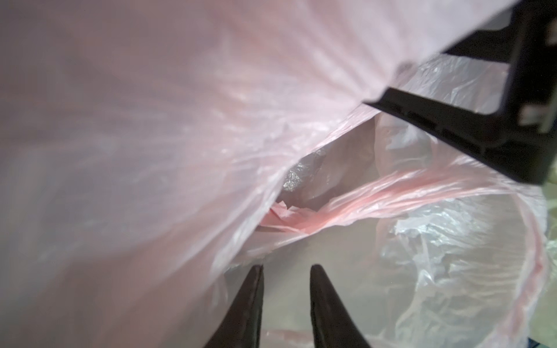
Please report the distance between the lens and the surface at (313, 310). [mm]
82
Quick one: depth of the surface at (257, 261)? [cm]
13.3
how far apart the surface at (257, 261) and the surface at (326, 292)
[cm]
7.0
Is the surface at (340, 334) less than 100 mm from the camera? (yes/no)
Yes.
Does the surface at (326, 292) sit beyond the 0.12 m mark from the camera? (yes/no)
No.
